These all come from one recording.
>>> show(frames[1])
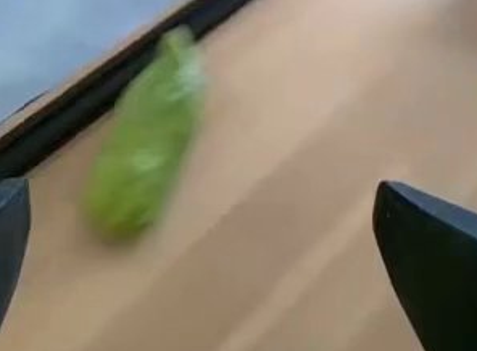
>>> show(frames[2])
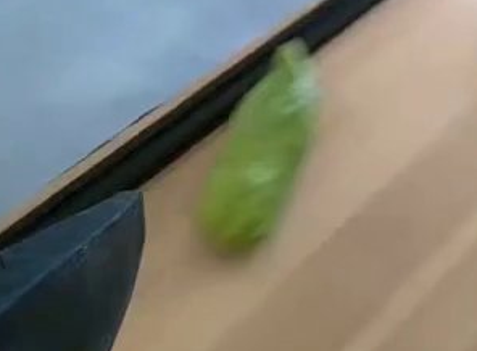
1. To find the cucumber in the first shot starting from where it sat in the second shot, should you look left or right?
left
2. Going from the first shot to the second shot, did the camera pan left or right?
left
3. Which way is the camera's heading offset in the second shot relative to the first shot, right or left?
left
